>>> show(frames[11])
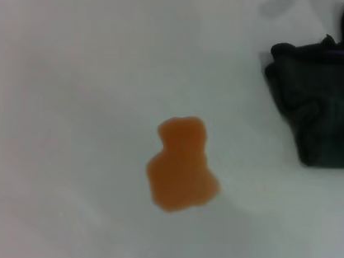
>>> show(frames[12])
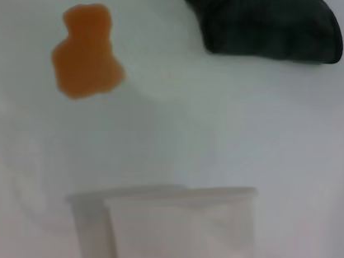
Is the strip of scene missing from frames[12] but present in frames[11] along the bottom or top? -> top
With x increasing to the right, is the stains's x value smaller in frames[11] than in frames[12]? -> no
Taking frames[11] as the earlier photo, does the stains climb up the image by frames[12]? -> yes
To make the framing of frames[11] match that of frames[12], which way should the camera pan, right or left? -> right
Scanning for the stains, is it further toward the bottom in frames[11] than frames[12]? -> yes
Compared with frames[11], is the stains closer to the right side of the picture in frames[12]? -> no
